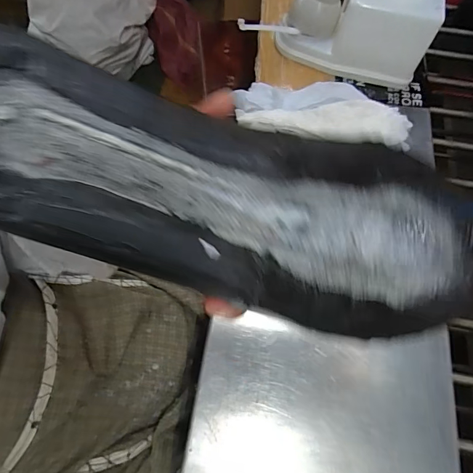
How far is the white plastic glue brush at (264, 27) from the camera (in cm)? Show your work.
Opposite edges: (237, 23), (299, 34)
True size across the line of sight ~ 8.1 cm
Size in pixels = sqrt((299 - 237)**2 + (34 - 23)**2) = 63 px
Focal length ~ 390 px
Depth = focal length * true size / size in pixels = 390 * 8.1 / 63 = 50.1 cm
